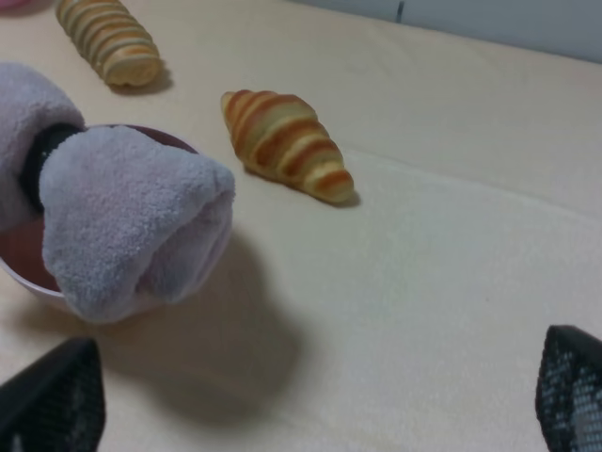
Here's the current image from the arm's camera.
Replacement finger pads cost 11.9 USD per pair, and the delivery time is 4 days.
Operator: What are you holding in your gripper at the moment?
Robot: Nothing; it's empty.
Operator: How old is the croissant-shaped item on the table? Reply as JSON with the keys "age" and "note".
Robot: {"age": null, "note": "The photo can't show how old it is."}
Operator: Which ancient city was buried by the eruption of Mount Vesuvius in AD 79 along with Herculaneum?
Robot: Pompeii was buried by that eruption along with Herculaneum.
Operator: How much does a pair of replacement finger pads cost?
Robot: A pair of replacement finger pads costs 11.9 USD.
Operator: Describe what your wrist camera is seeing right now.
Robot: A pale tabletop holds a croissant-shaped item and another ridged, bread-like item. On the left, a fuzzy light grey cloth with a dark band around it rests over a pinkish bowl. Dark, blurry gripper parts show at the lower left and right edges.
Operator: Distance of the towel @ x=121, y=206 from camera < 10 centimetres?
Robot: no
